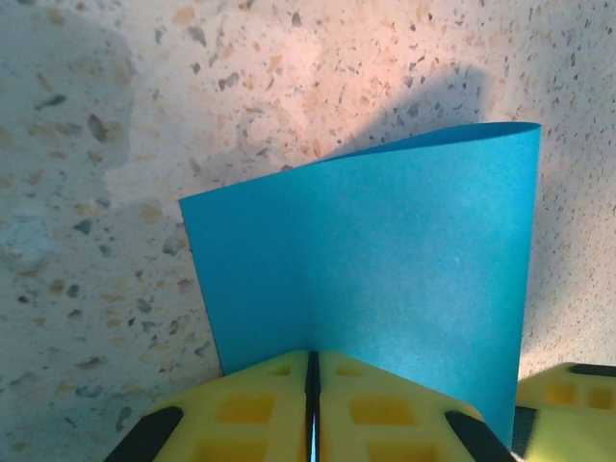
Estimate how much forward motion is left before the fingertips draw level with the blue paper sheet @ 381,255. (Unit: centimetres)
0.9 cm
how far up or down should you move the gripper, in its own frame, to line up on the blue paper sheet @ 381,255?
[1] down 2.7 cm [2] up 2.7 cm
[2] up 2.7 cm
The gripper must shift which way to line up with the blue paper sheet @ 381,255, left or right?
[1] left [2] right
[2] right
